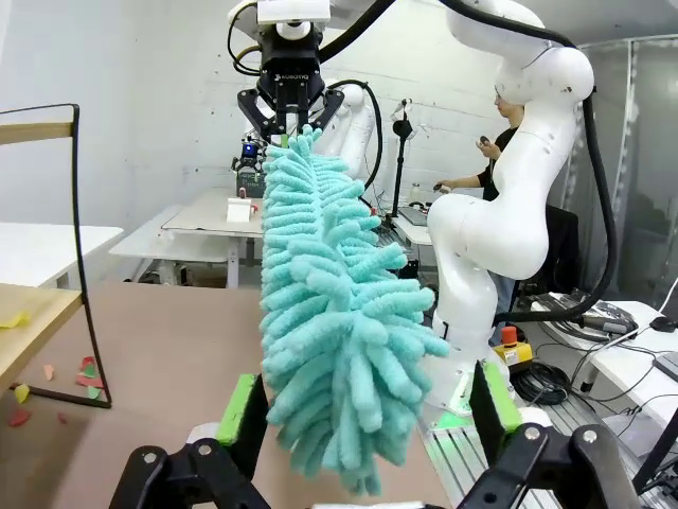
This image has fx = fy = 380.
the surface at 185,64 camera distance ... 2.72 m
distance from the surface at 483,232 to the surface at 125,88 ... 3.08 m
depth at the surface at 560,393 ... 0.74 m
